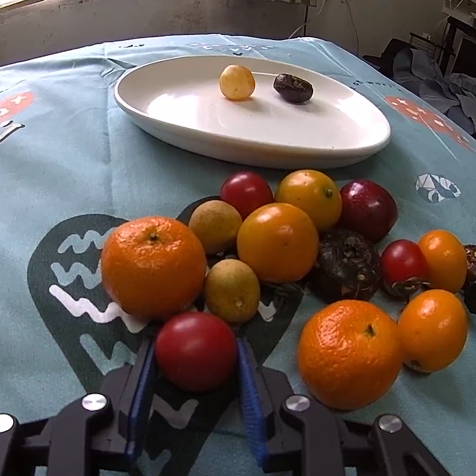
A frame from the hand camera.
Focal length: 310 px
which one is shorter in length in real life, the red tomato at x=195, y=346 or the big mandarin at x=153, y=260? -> The red tomato
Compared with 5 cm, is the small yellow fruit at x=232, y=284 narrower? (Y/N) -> Y
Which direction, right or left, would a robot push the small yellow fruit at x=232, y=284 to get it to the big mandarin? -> Left
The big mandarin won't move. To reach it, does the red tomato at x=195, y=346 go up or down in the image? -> Up
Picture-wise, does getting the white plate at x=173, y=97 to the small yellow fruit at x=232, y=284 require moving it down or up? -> Down
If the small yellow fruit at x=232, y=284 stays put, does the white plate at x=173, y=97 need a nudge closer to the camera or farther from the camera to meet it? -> Closer
